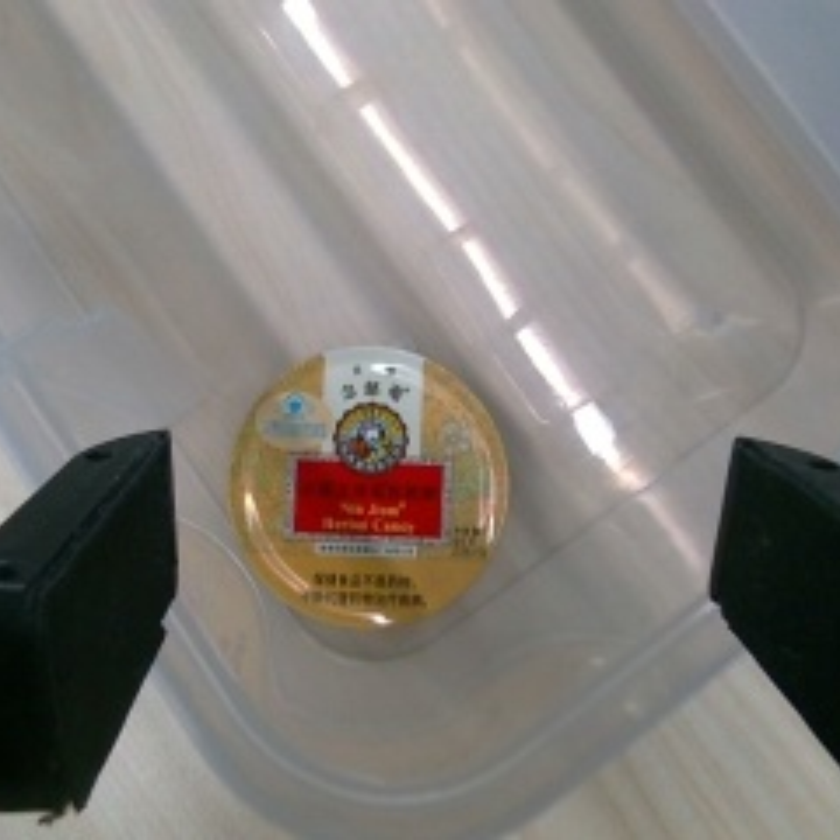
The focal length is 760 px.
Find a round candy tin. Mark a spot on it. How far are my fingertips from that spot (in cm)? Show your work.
Where the fingertips would meet: pixel (430, 463), depth ≈ 11.2 cm
Round candy tin: pixel (369, 463), depth ≈ 18.9 cm
Forward = object depth − fingertip depth = 18.9 − 11.2 = 7.7 cm
Right of the fingertips ≈ -0.9 cm
Down from the fingertips ≈ 0.4 cm
Distance = √(forward² + right² + down²) = √(7.7² + (-0.9)² + 0.4²) = 7.8 cm
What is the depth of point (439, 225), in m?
0.225
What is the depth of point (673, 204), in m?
0.229
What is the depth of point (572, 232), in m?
0.227
